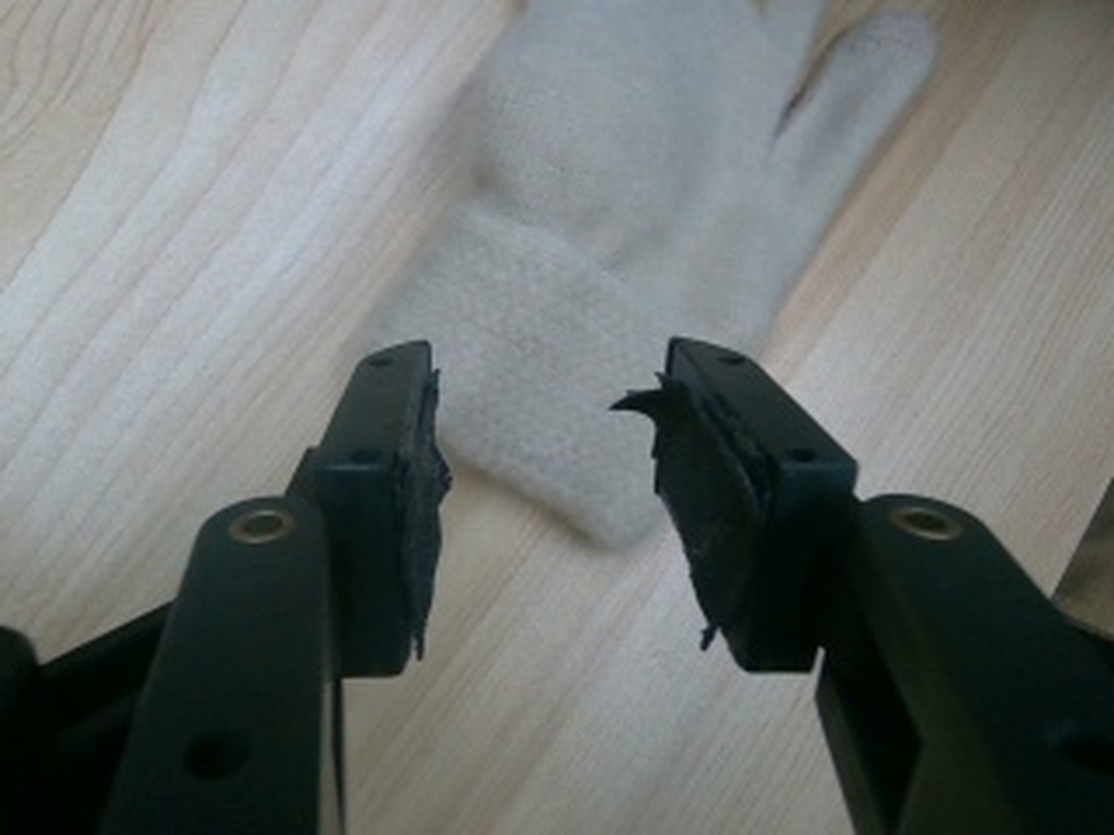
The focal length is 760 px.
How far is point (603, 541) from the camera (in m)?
0.173
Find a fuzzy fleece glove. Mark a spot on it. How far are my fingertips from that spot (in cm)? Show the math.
Where the fingertips would meet: pixel (565, 431), depth ≈ 11.2 cm
Fuzzy fleece glove: pixel (663, 165), depth ≈ 16.4 cm
Forward = object depth − fingertip depth = 16.4 − 11.2 = 5.2 cm
Right of the fingertips ≈ 2.6 cm
Down from the fingertips ≈ -5.7 cm
Total distance = √(forward² + right² + down²) = √(5.2² + 2.6² + (-5.7)²) = 8.1 cm
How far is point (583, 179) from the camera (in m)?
0.158
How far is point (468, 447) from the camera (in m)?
0.158
